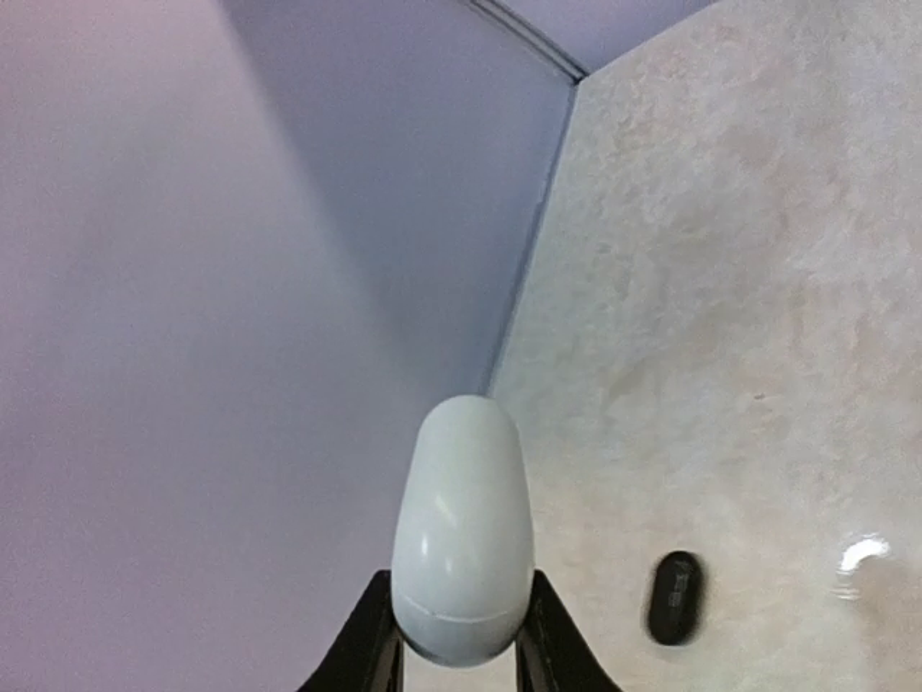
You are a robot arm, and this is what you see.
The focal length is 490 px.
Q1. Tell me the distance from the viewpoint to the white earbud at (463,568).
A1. It's roughly 7.4 cm from the lens.

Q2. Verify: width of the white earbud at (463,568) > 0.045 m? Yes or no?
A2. no

